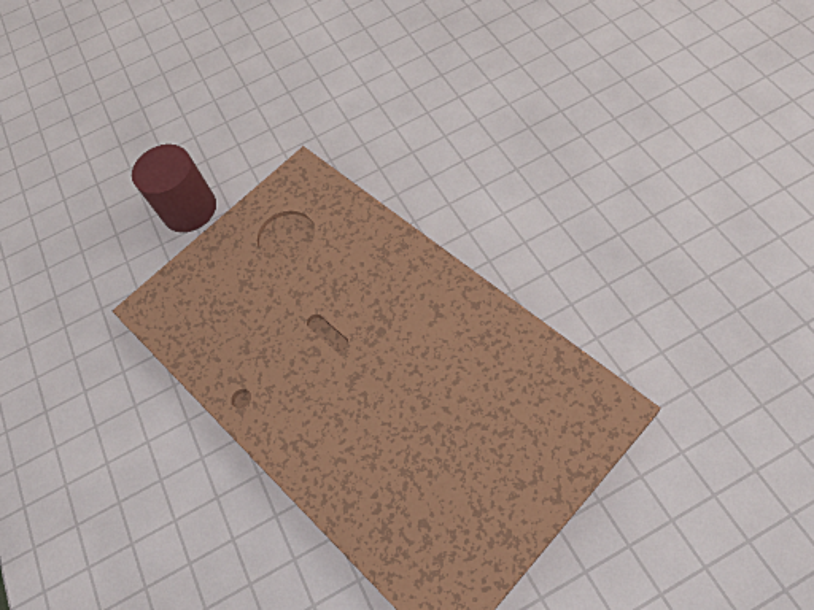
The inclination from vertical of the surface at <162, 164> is 90°.
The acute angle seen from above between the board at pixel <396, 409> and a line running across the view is 44°.
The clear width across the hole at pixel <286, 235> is 29mm.
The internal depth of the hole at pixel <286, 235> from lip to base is 3mm.
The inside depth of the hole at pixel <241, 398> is 4mm.
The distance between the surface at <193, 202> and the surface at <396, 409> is 147mm.
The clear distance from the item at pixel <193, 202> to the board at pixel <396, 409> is 9mm.
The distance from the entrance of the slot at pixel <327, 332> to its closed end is 4mm.
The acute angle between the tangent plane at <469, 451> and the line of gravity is 90°.
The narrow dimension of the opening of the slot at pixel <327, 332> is 8mm.
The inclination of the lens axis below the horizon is 62°.
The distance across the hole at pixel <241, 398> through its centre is 9mm.
